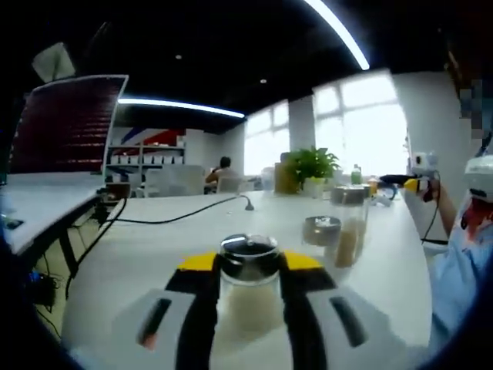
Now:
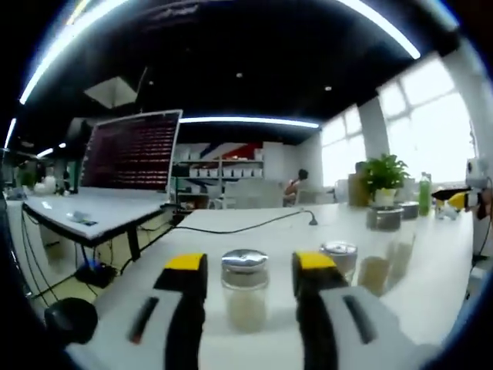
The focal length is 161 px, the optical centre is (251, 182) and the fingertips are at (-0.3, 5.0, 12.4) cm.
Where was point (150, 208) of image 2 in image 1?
[87, 195]
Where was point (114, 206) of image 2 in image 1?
[47, 196]
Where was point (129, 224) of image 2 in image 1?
[67, 218]
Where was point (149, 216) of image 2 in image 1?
[87, 206]
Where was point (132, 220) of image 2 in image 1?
[69, 212]
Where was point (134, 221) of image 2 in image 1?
[72, 213]
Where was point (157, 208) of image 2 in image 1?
[94, 194]
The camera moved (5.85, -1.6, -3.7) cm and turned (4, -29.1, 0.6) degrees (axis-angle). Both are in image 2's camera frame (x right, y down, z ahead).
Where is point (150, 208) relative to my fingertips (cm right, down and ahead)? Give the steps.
Match in image 1: (87, 195)
Lens distortion: too large to triangulate
Estimated depth ≈ 25.0 cm
Right of the camera ≈ -18.4 cm
Down from the camera ≈ 4.7 cm
Offset = (right, down, depth) - fingertips = (-18.4, 4.7, 25.0) - (-0.3, 5.0, 12.4) = (-18.1, -0.3, 12.6) cm
Would closing now pinch that exact spot? no
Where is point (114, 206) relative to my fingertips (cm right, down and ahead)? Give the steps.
Match in image 1: (47, 196)
Lens distortion: too large to triangulate
Estimated depth ≈ 21.2 cm
Right of the camera ≈ -25.0 cm
Down from the camera ≈ 4.4 cm
Offset = (right, down, depth) - fingertips = (-25.0, 4.4, 21.2) - (-0.3, 5.0, 12.4) = (-24.7, -0.6, 8.8) cm
Would closing now pinch that exact spot? no
